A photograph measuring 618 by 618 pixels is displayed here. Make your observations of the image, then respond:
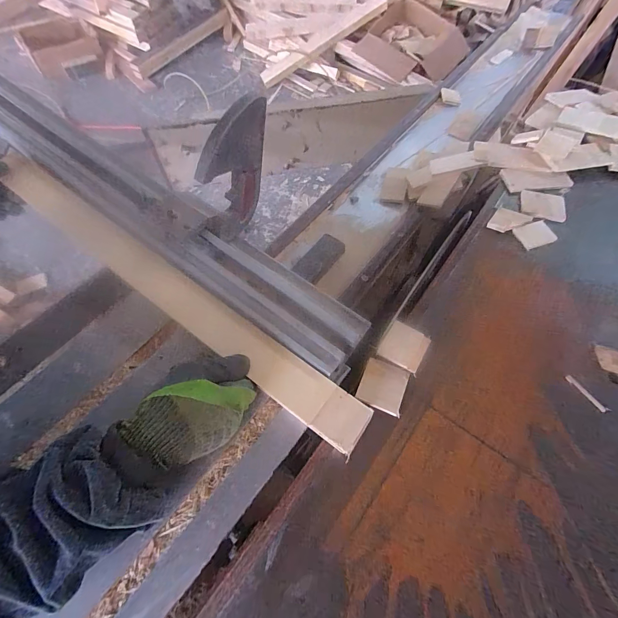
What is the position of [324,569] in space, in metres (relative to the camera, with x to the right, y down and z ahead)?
(0.015, 0.248, 0.315)

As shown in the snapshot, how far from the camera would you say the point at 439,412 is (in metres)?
0.383

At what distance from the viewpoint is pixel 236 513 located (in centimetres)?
33.5

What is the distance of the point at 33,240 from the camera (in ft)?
1.883

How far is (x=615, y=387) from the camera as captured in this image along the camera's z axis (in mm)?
413

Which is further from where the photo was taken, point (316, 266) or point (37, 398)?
point (316, 266)

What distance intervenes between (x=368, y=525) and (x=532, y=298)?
14.93 inches

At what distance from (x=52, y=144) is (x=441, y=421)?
76.3 cm

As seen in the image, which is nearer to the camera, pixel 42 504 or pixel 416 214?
pixel 42 504

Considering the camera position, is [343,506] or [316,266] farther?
[316,266]

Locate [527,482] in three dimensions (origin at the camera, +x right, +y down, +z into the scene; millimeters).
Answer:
(233, 184, 353)

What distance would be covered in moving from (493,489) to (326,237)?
0.458m

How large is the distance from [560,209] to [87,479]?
722 millimetres

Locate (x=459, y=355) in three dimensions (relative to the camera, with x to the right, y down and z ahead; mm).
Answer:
(194, 60, 426)

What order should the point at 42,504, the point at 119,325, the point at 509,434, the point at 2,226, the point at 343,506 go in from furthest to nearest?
the point at 2,226 > the point at 119,325 > the point at 509,434 > the point at 343,506 > the point at 42,504

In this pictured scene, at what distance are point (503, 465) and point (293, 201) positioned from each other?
167.4 centimetres

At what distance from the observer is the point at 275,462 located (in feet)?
1.172

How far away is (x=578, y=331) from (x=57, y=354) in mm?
680

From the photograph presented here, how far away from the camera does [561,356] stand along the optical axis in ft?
1.415

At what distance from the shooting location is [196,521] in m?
0.331

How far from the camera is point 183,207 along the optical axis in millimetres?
430

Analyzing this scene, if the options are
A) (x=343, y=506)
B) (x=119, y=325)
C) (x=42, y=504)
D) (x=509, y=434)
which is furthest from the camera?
(x=119, y=325)

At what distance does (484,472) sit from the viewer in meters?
0.357
